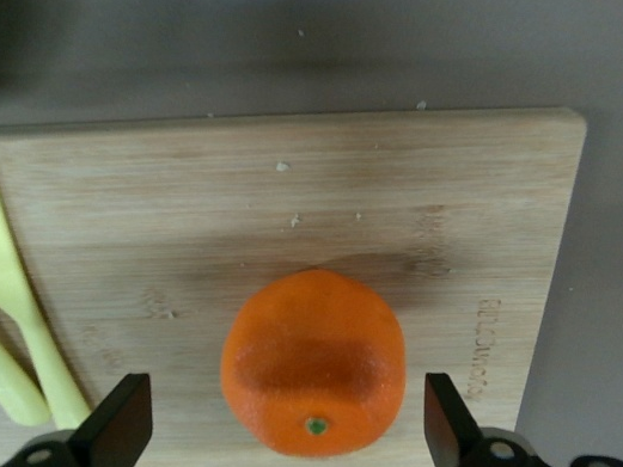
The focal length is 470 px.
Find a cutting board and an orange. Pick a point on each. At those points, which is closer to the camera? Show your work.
Cutting board: at (151, 226), depth ≈ 19.2 cm
Orange: at (312, 357), depth ≈ 15.8 cm
Depths: 15.8 < 19.2
Closer: orange
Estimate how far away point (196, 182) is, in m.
0.183
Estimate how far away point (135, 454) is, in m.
0.138
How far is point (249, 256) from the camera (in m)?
0.199
